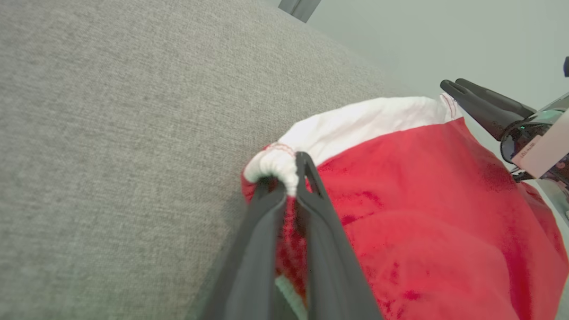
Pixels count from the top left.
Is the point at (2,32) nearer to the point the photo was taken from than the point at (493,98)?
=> yes
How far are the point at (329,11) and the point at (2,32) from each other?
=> 59.2 centimetres
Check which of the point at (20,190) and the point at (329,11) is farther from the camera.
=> the point at (329,11)
